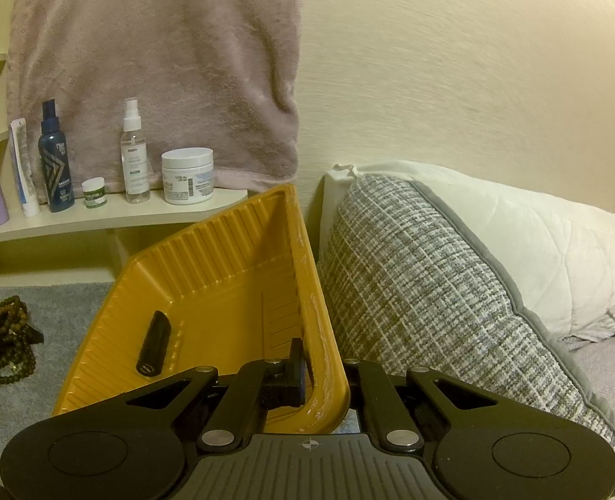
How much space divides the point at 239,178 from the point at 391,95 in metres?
0.262

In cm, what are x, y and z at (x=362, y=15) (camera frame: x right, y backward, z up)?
(7.7, -36.0, 34.3)

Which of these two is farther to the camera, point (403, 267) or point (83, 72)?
point (83, 72)

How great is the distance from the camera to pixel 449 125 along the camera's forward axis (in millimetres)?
470

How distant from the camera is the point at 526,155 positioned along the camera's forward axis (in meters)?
0.523

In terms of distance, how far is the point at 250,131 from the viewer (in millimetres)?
375

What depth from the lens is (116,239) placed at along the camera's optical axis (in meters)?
0.330

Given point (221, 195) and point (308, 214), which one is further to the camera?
point (308, 214)

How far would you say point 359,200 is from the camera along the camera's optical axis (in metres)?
0.313

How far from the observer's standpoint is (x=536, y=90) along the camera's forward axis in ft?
1.481

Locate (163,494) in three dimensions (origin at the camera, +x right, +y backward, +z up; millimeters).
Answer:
(-23, -34, -38)

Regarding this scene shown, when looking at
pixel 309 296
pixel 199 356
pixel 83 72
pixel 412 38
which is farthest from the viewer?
pixel 412 38

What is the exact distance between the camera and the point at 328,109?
1.403ft

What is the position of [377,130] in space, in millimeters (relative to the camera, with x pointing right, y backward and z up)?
(108, -456, 187)

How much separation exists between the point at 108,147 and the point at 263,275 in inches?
10.83

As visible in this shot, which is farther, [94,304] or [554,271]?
[554,271]

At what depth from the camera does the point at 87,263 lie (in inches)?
15.69

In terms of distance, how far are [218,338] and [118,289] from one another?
0.111 m

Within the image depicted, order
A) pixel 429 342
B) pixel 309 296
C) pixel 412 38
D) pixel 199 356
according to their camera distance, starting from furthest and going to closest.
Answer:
1. pixel 412 38
2. pixel 199 356
3. pixel 429 342
4. pixel 309 296

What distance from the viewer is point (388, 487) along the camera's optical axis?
38 mm

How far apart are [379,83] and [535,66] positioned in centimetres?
36.8

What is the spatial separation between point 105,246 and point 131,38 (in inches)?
12.02

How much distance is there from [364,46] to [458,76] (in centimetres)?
17.3
